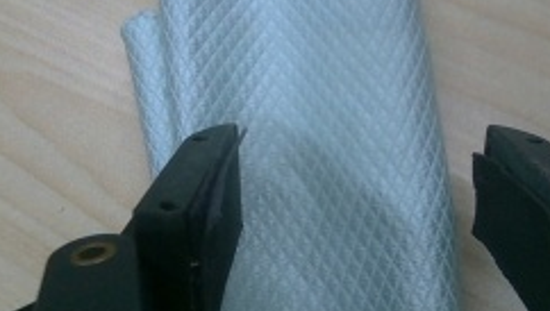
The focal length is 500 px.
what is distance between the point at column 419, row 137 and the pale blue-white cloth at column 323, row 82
25 millimeters
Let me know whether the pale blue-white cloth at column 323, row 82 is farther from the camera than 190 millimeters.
no
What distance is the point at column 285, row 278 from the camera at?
94 millimeters
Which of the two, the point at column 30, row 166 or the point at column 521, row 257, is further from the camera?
the point at column 30, row 166
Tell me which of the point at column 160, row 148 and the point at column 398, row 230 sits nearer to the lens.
the point at column 398, row 230
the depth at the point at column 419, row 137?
107 millimeters
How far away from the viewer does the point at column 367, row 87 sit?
103 millimeters
